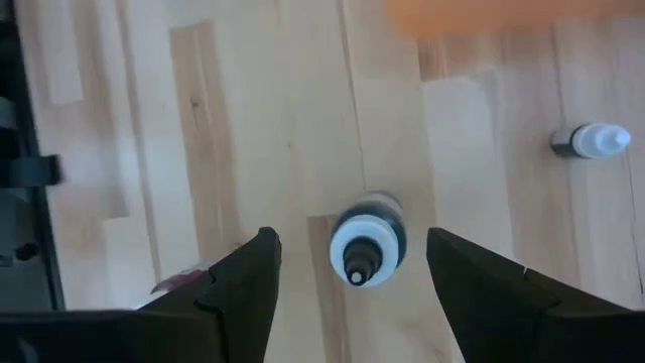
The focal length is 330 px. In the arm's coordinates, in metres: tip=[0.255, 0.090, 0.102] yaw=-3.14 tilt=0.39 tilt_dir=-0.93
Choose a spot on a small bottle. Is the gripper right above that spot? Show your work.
Small bottle: at (590, 141)
Spot straight below the gripper: (362, 228)
Gap right in the picture: about 0.105 m
Gap up in the picture: about 0.037 m
Picture right, in the arm's axes = (cos(yaw), sin(yaw)) = (cos(-3.14), sin(-3.14)) = (-1.000, -0.002)
Picture up, in the arm's axes = (-sin(yaw), cos(yaw)) = (0.002, -1.000)
Move = gap right * picture right + gap up * picture up = 0.105 * (-1.000, -0.002) + 0.037 * (0.002, -1.000) = (-0.105, -0.037) m
New position = tip + move = (0.255, 0.090) + (-0.105, -0.037) = (0.150, 0.053) m
Distance to move = sqrt((-0.105)^2 + (-0.037)^2) = 0.111 m
Lined up (within 0.02 m)? 0.111 >= 0.02, so no
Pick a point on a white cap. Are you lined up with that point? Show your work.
White cap: at (344, 236)
Spot straight below the gripper: (362, 228)
Gap right in the picture: about -0.007 m
Gap up in the picture: about -0.004 m
Picture right, in the arm's axes = (cos(yaw), sin(yaw)) = (cos(-3.14), sin(-3.14)) = (-1.000, -0.002)
Picture up, in the arm's axes = (-sin(yaw), cos(yaw)) = (0.002, -1.000)
Move = gap right * picture right + gap up * picture up = -0.007 * (-1.000, -0.002) + (-0.004) * (0.002, -1.000) = (0.007, 0.004) m
New position = tip + move = (0.255, 0.090) + (0.007, 0.004) = (0.262, 0.094) m
Distance to move = sqrt(0.007^2 + 0.004^2) = 0.008 m
Lined up (within 0.02 m)? 0.008 < 0.02, so yes
